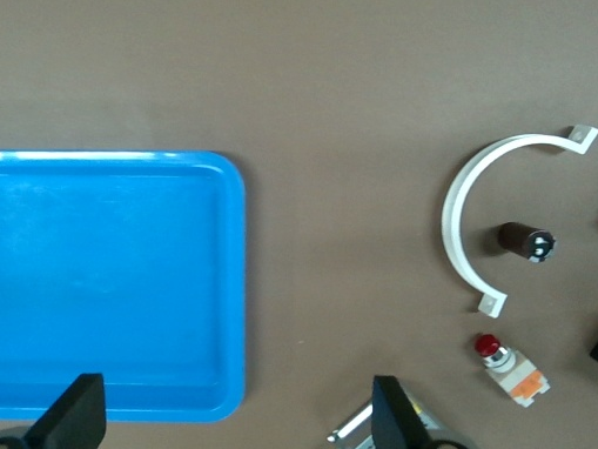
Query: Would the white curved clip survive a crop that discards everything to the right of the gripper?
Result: no
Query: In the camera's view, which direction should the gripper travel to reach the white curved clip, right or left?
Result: right
